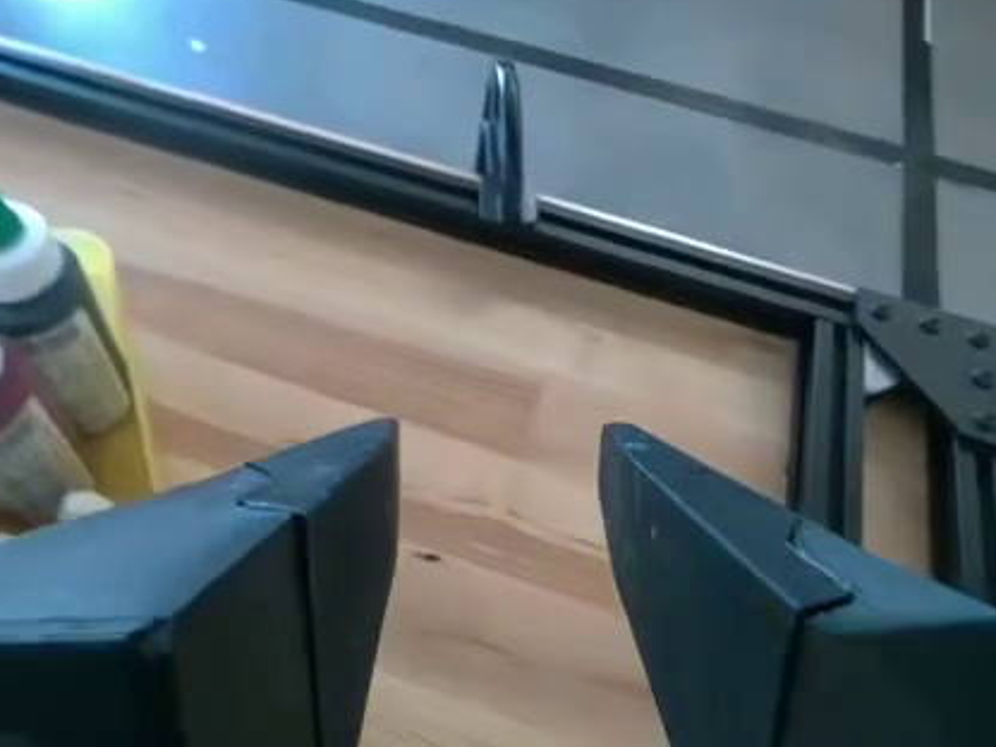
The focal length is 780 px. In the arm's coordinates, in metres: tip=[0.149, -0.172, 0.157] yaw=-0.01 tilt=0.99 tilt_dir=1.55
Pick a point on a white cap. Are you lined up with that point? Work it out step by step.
White cap: pixel (8, 274)
Spot straight below the gripper: (460, 697)
Gap right in the image ~ -0.133 m
Gap up in the image ~ 0.091 m
Image right, in the arm's axes = (cos(yaw), sin(yaw)) = (cos(-0.01), sin(-0.01)) = (1.000, -0.010)
Image up, in the arm's axes = (-sin(yaw), cos(yaw)) = (0.010, 1.000)
Move = gap right * image right + gap up * image up = -0.133 * (1.000, -0.010) + 0.091 * (0.010, 1.000) = (-0.132, 0.092) m
New position = tip + move = (0.149, -0.172) + (-0.132, 0.092) = (0.017, -0.080) m
Distance to move = sqrt((-0.132)**2 + 0.092**2) = 0.161 m
Lined up (within 0.02 m)? 0.161 >= 0.02, so no
